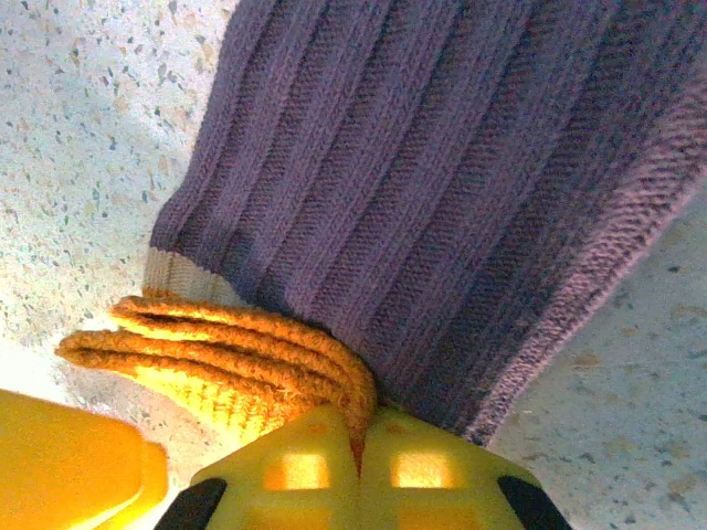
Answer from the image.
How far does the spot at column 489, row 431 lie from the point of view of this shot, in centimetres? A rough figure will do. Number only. 9
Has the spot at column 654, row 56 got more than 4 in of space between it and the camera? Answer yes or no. No
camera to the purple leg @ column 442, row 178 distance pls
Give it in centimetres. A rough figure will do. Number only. 8
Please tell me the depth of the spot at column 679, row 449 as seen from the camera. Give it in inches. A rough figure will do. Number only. 3
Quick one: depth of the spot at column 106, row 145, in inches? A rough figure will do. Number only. 5
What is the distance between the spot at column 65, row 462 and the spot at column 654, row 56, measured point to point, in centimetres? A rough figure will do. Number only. 12
